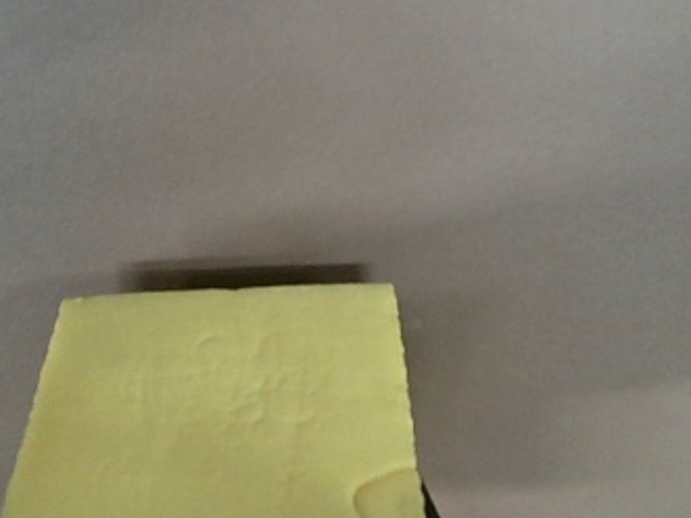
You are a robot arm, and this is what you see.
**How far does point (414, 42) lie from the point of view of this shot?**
13.9 cm

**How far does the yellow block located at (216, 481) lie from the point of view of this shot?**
12.2 cm

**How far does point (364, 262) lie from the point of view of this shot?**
16.4 cm

